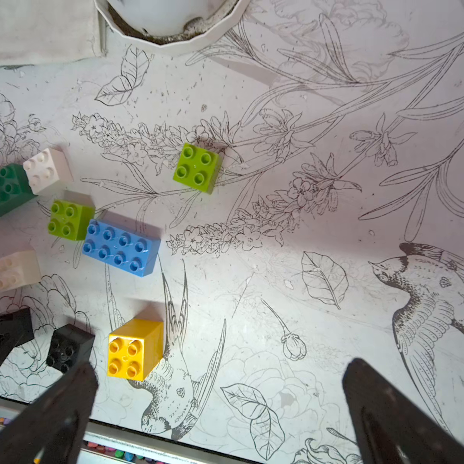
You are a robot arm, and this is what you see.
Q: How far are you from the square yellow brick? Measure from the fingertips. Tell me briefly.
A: Something like 13.5 cm.
